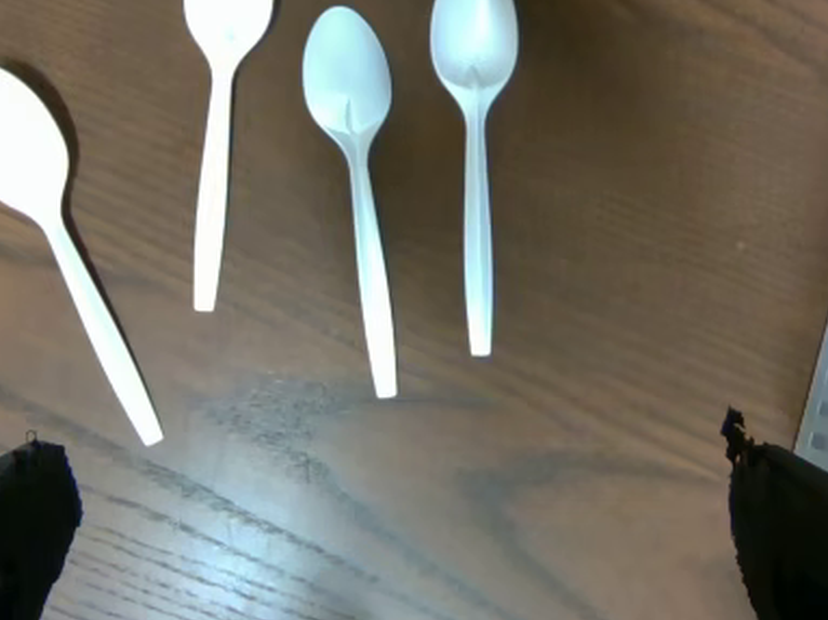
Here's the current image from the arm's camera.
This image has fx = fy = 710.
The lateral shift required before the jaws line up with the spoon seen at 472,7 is 3.3 cm to the right.
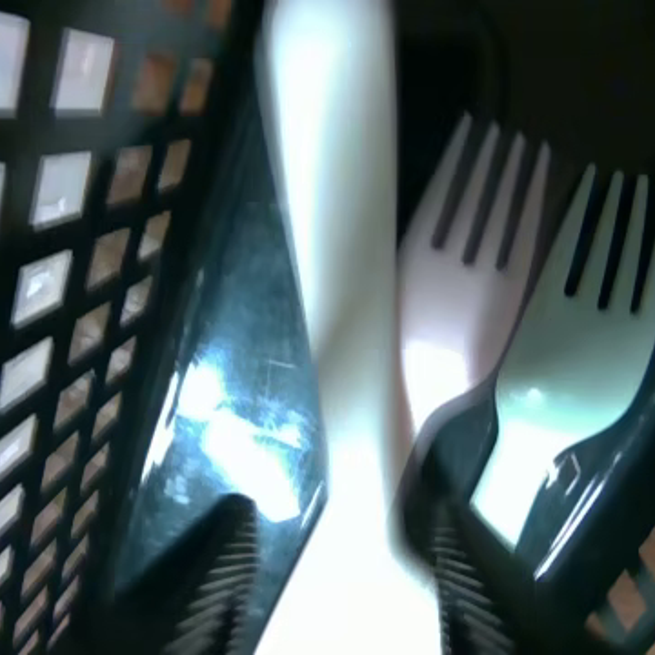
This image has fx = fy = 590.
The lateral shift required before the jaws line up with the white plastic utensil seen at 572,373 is 4.2 cm to the right.
